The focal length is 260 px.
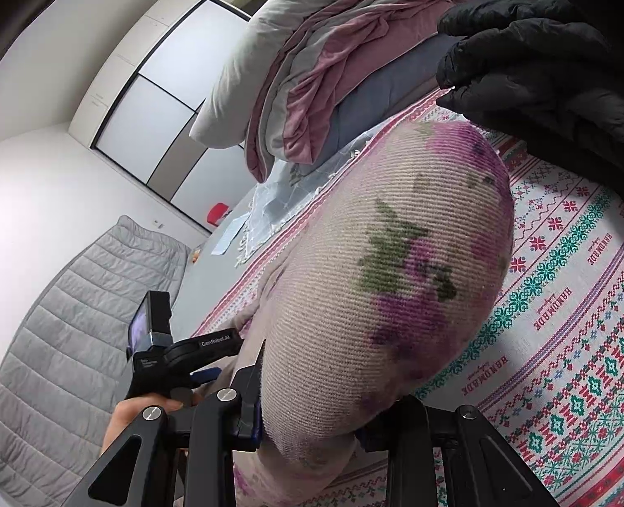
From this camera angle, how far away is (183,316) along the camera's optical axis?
894 mm

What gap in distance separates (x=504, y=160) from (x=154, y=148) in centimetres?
242.7

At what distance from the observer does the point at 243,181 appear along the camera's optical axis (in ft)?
6.959

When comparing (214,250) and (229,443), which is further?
(214,250)

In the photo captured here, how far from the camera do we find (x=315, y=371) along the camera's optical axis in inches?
2.24

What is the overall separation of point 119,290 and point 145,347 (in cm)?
111.5

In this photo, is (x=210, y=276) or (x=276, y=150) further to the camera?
(x=210, y=276)

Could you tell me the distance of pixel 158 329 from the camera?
0.218 metres

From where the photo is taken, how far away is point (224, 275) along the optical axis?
2.499ft

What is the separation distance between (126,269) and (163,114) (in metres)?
1.446

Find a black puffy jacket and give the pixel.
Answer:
(549, 73)

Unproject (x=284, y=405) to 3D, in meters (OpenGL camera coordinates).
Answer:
(-0.008, -0.042, -0.061)

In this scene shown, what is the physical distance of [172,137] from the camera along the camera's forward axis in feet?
5.914

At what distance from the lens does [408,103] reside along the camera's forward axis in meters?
0.502

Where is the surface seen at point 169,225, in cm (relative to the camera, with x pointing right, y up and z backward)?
(-119.9, 26.4, -189.8)

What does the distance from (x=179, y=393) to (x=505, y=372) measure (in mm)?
273

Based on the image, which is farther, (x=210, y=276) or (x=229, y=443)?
(x=210, y=276)

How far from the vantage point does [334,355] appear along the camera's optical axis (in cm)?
5.6
